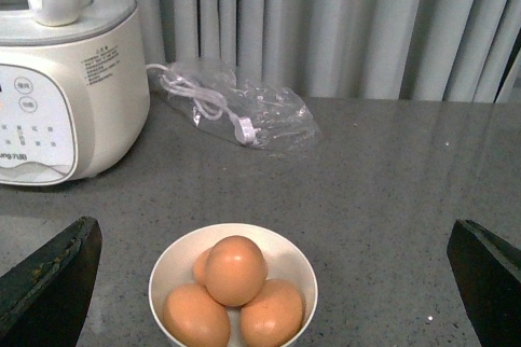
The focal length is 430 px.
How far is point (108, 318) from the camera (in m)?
0.330
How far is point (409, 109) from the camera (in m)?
0.645
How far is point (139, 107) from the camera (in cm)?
50.7
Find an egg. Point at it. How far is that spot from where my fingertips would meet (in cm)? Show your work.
Where the fingertips would meet: pixel (266, 231), depth ≈ 10.0 cm
Egg: pixel (271, 318), depth ≈ 28.3 cm
Forward = object depth - fingertip depth = 28.3 - 10.0 = 18.3 cm
Right of the fingertips ≈ 1.8 cm
Down from the fingertips ≈ 9.9 cm
Total distance = sqrt(forward^2 + right^2 + down^2) = sqrt(18.3^2 + 1.8^2 + 9.9^2) = 20.9 cm
